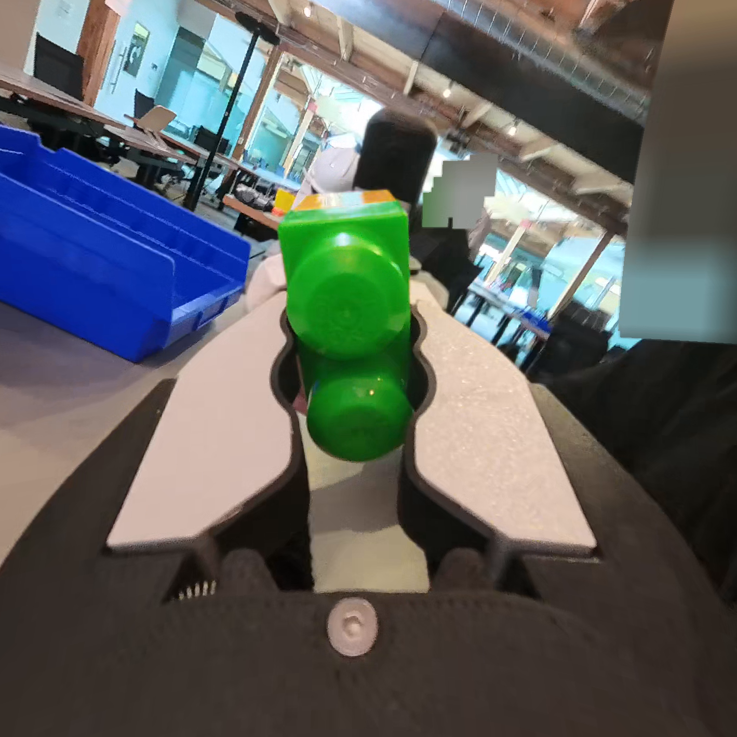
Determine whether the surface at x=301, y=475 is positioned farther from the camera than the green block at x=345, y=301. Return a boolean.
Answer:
false
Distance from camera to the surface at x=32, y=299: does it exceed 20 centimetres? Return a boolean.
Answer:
true
